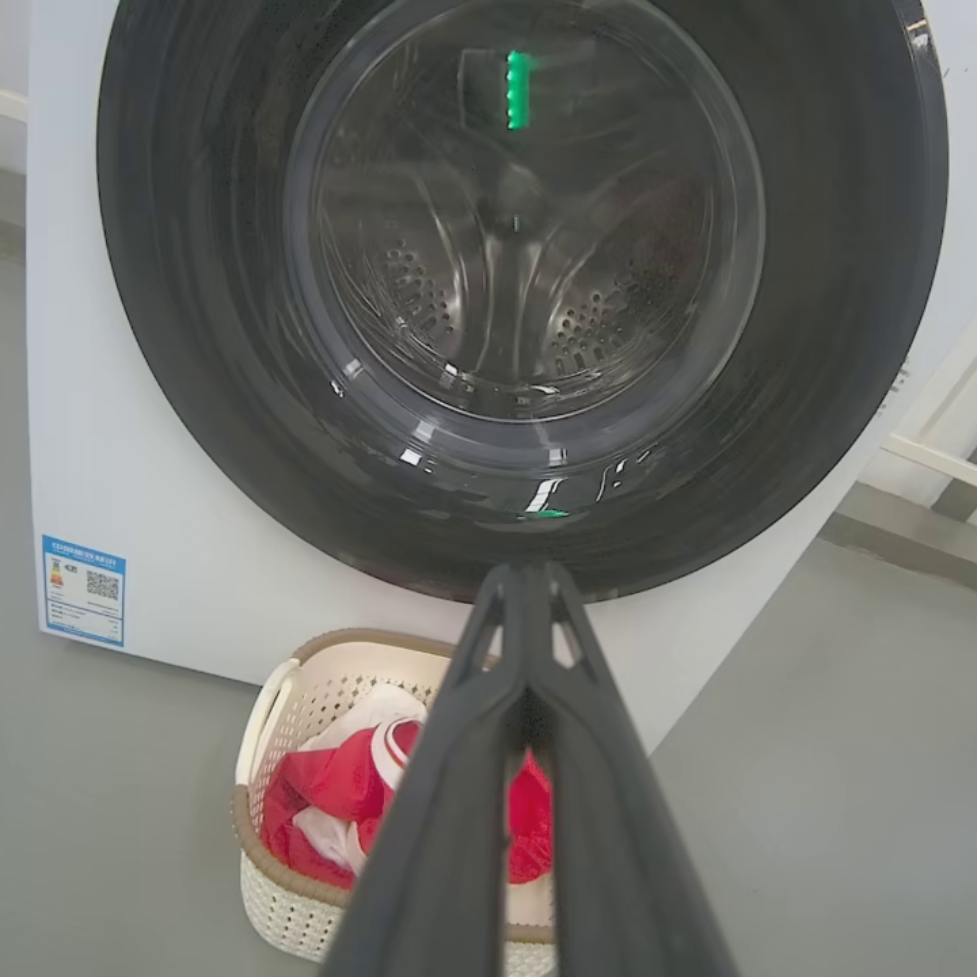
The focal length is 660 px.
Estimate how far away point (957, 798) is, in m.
0.833
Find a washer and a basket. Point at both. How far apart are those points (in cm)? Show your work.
Washer: at (486, 273), depth ≈ 45.4 cm
Basket: at (353, 660), depth ≈ 54.5 cm
Difference across the image ≈ 31.5 cm
Depth difference = 54.5 - 45.4 = 9.1 cm
Total distance = sqrt(difference across the image^2 + depth difference^2) = sqrt(31.5^2 + 9.1^2) = 32.8 cm
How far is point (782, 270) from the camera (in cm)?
39.2
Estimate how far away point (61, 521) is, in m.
0.514
